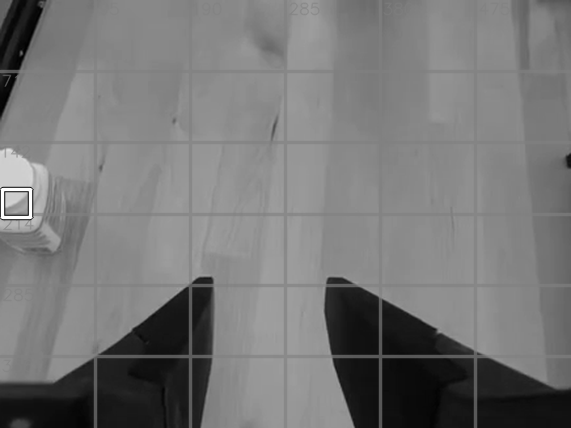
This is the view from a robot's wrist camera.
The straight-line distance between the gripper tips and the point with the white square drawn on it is 206 millimetres.
